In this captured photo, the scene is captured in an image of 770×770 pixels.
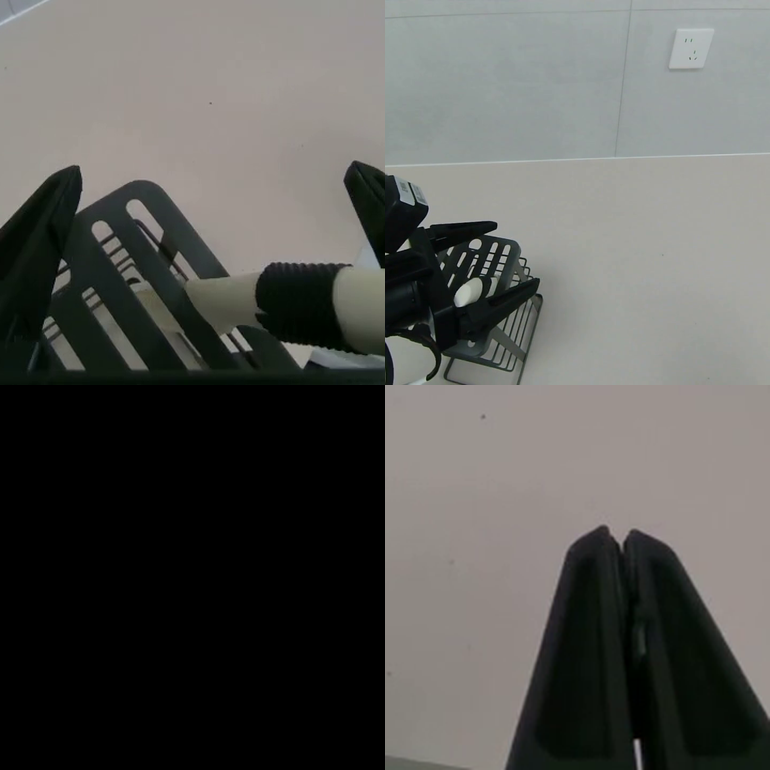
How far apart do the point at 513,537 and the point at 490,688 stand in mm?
97

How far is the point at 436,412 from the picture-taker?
0.473m

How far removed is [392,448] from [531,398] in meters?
0.101

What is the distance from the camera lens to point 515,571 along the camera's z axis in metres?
0.385

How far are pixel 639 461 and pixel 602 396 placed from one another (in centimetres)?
6.9

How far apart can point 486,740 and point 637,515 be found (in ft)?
0.511

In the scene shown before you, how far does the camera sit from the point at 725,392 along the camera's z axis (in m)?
0.462

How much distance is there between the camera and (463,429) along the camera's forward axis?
460mm

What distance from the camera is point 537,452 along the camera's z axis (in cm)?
44.1

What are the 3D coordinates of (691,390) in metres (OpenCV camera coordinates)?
(0.078, -0.128, 0.465)

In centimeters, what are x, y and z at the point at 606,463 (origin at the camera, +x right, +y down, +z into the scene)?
(1.8, -7.2, 43.0)

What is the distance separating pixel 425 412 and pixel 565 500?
13.4 cm

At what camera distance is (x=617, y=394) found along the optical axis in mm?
470

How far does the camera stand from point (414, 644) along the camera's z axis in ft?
1.190

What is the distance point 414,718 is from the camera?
0.338m

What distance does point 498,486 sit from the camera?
427 mm

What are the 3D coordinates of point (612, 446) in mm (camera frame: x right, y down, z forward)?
(23, -85, 439)
